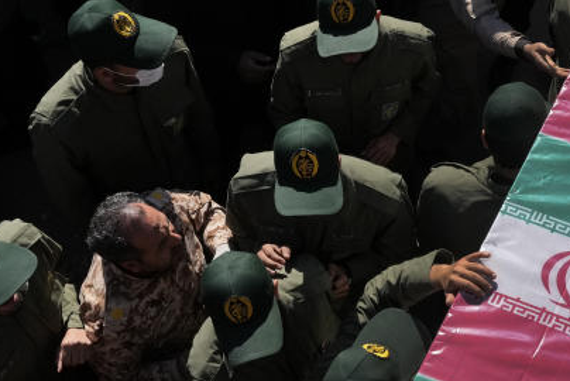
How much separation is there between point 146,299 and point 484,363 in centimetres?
146

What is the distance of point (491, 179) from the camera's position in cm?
390

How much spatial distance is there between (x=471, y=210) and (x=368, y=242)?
49 centimetres

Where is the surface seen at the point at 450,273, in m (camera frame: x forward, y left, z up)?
(3.38, -0.61, -0.30)

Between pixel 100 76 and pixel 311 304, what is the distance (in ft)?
4.47

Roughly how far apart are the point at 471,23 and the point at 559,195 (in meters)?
1.69

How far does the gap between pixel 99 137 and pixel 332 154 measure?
1.17 metres

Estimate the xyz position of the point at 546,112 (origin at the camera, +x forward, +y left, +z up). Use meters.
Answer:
(3.84, -1.10, 0.33)

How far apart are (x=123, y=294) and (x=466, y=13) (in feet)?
7.61

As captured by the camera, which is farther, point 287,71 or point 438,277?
point 287,71

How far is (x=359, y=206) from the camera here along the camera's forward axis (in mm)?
4037

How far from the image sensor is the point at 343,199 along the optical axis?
12.8ft

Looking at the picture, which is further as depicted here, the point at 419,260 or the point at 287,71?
the point at 287,71

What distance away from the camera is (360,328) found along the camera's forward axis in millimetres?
3853

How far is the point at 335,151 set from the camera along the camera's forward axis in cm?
383

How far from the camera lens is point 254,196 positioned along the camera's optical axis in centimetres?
408

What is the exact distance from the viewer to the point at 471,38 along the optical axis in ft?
17.3

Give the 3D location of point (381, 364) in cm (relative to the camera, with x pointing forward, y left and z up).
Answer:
(324, -34, -61)

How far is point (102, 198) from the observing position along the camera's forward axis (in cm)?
469

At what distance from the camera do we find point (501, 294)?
10.6 feet
